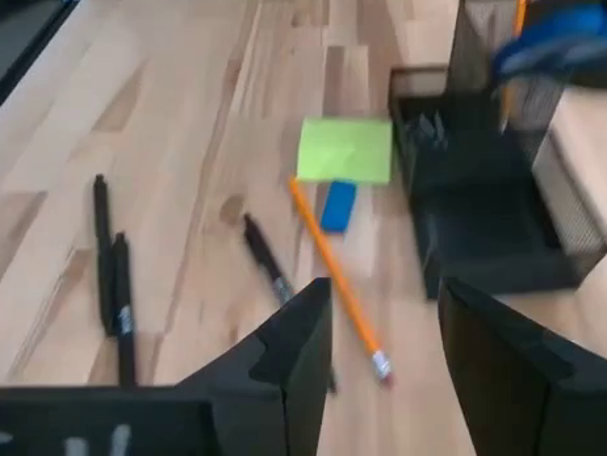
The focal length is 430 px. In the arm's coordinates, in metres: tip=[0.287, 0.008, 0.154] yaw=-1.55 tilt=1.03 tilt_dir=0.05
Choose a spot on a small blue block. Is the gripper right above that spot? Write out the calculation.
Small blue block: at (338, 208)
Where the gripper would land: (382, 437)
Offset right in the picture: about -0.026 m
Offset up in the picture: about 0.154 m
Picture right, in the arm's axes = (cos(yaw), sin(yaw)) = (cos(-1.55), sin(-1.55)) = (0.021, -1.000)
Picture up, in the arm's axes = (-sin(yaw), cos(yaw)) = (1.000, 0.021)
Move = offset right * picture right + offset up * picture up = -0.026 * (0.021, -1.000) + 0.154 * (1.000, 0.021) = (0.153, 0.029) m
New position = tip + move = (0.287, 0.008) + (0.153, 0.029) = (0.440, 0.037) m
Length of the move = sqrt(0.153^2 + 0.029^2) = 0.156 m
Lined up (within 0.02 m)? 0.156 >= 0.02, so no
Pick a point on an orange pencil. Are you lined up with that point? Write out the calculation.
Orange pencil: at (347, 293)
Where the gripper would land: (382, 437)
Offset right in the picture: about -0.019 m
Offset up in the picture: about 0.085 m
Picture right, in the arm's axes = (cos(yaw), sin(yaw)) = (cos(-1.55), sin(-1.55)) = (0.021, -1.000)
Picture up, in the arm's axes = (-sin(yaw), cos(yaw)) = (1.000, 0.021)
Move = offset right * picture right + offset up * picture up = -0.019 * (0.021, -1.000) + 0.085 * (1.000, 0.021) = (0.085, 0.021) m
New position = tip + move = (0.287, 0.008) + (0.085, 0.021) = (0.372, 0.029) m
Length of the move = sqrt(0.085^2 + 0.021^2) = 0.088 m
Lined up (within 0.02 m)? 0.088 >= 0.02, so no
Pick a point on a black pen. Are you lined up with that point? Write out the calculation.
Black pen: at (256, 243)
Where the gripper would land: (382, 437)
Offset right in the picture: about -0.083 m
Offset up in the picture: about 0.124 m
Picture right, in the arm's axes = (cos(yaw), sin(yaw)) = (cos(-1.55), sin(-1.55)) = (0.021, -1.000)
Picture up, in the arm's axes = (-sin(yaw), cos(yaw)) = (1.000, 0.021)
Move = offset right * picture right + offset up * picture up = -0.083 * (0.021, -1.000) + 0.124 * (1.000, 0.021) = (0.122, 0.086) m
New position = tip + move = (0.287, 0.008) + (0.122, 0.086) = (0.409, 0.094) m
Length of the move = sqrt(0.122^2 + 0.086^2) = 0.149 m
Lined up (within 0.02 m)? 0.149 >= 0.02, so no
